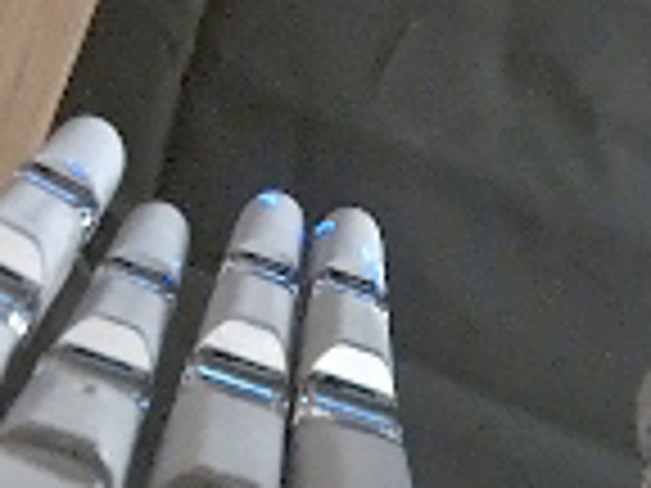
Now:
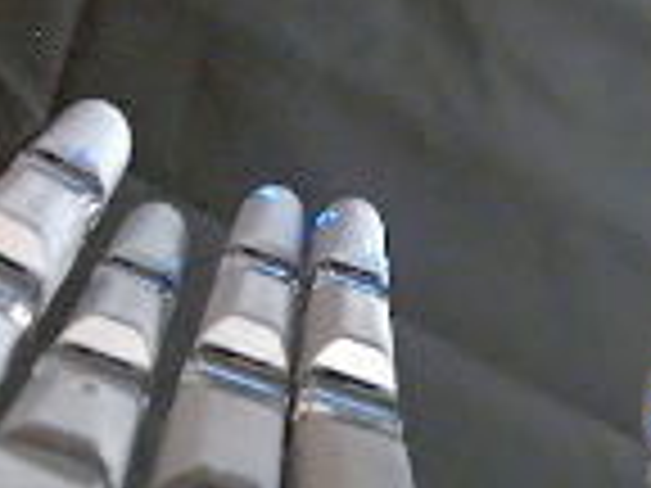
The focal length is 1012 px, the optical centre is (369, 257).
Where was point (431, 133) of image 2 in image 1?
[546, 213]
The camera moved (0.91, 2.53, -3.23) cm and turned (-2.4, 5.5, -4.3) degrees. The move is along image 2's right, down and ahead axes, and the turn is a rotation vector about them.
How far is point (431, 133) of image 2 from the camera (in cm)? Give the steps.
Same point in image 1: (546, 213)
Lens distortion: small, but non-square pixels can throw off triangulation
Depth ≈ 55.9 cm
